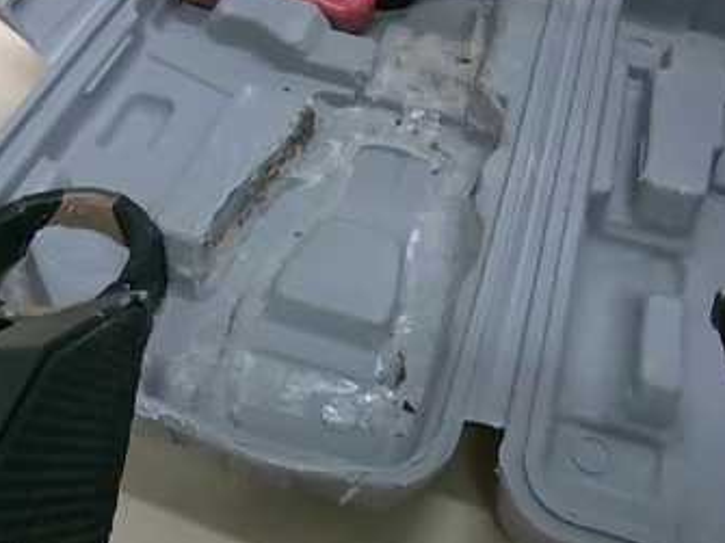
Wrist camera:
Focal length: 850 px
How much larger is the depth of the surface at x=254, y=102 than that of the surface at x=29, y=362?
0.15 metres.

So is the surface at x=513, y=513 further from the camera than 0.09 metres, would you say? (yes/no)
Yes.

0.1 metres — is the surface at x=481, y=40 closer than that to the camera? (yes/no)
No.

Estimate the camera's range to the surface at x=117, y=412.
0.09 metres.

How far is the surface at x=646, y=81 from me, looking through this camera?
0.23 metres.

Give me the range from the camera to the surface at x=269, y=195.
0.21 metres.

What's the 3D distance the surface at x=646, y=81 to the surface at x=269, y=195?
0.11 metres.

